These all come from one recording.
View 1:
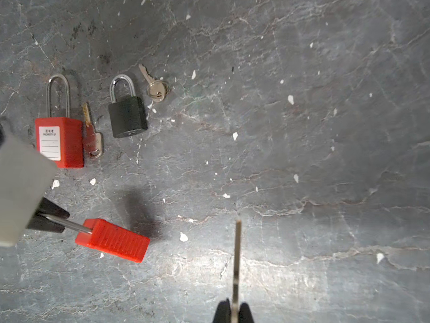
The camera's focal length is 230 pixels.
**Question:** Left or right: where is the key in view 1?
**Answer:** left

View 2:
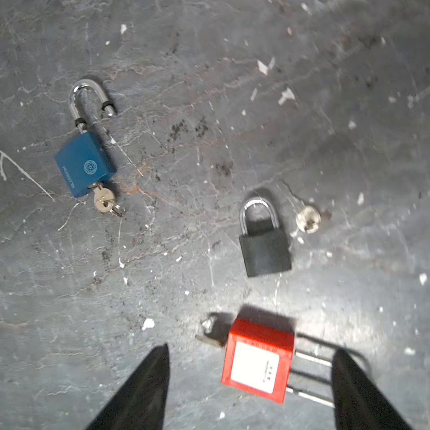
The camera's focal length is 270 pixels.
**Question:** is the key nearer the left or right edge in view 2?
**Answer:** left

